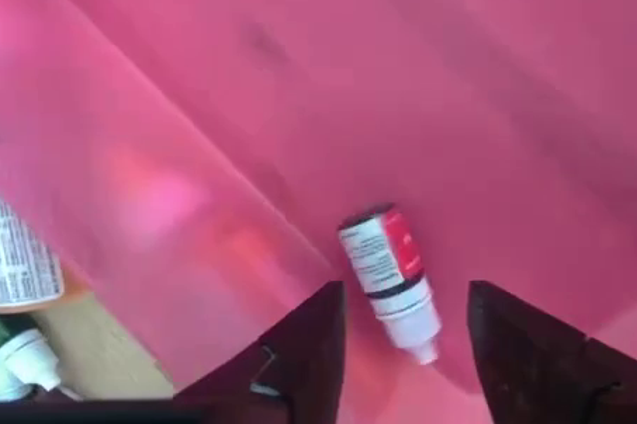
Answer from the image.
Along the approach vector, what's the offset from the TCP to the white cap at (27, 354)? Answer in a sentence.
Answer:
Along where the gripper points, the separation between its tips and the white cap at (27, 354) is 0.061 m.
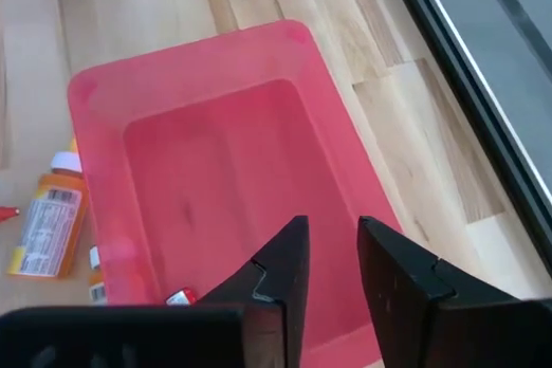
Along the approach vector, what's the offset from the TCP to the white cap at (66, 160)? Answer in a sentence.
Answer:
Along where the gripper points, the separation between its tips and the white cap at (66, 160) is 0.156 m.
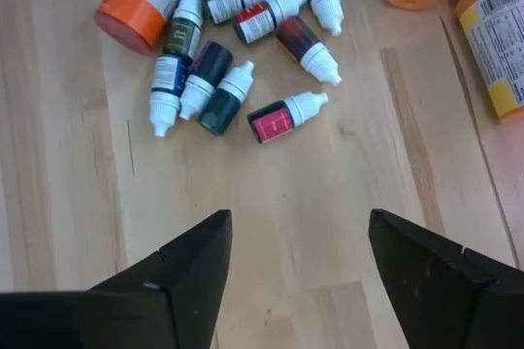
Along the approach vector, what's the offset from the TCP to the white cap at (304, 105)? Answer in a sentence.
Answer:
Along where the gripper points, the separation between its tips and the white cap at (304, 105) is 0.088 m.
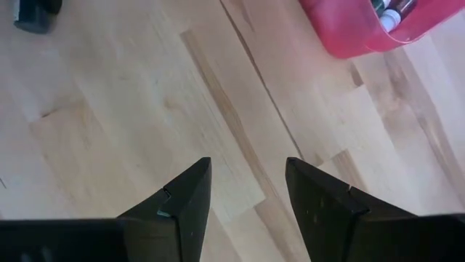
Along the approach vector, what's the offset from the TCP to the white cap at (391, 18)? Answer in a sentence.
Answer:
Along where the gripper points, the separation between its tips and the white cap at (391, 18) is 0.131 m.
